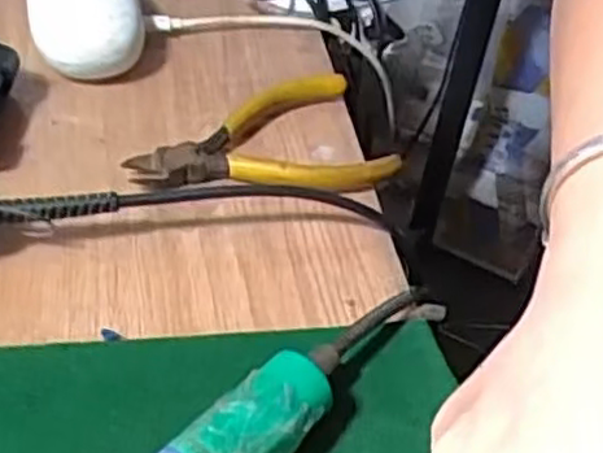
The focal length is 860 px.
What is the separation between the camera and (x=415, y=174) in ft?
4.88

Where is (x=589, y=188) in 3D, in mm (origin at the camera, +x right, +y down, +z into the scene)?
(77, -10, 230)

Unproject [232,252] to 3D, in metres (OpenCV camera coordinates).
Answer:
(-0.029, 0.011, 0.359)

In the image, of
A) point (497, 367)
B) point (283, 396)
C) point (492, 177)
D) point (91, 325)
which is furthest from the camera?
point (492, 177)

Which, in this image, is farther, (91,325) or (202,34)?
(202,34)

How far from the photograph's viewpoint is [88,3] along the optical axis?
438 mm

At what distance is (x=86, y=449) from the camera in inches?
11.10

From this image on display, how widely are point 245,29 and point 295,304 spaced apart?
0.684 feet

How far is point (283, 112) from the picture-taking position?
43.4 centimetres

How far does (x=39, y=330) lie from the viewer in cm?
31.7

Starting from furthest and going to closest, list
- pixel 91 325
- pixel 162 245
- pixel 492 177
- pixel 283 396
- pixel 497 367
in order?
pixel 492 177
pixel 162 245
pixel 91 325
pixel 283 396
pixel 497 367

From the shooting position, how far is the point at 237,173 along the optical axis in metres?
0.39

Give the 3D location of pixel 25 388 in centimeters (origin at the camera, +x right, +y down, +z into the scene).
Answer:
(-9.5, 5.6, 29.7)

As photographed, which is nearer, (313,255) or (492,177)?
(313,255)

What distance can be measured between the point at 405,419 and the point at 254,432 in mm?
65

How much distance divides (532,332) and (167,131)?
0.792 feet

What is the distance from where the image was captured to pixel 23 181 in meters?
0.38

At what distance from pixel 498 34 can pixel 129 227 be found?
3.660 feet

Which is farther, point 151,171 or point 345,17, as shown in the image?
point 345,17

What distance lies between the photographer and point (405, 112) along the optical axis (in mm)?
1536

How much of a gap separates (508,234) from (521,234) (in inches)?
0.84

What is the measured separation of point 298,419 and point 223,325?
7.2cm

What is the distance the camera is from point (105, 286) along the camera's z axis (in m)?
0.34
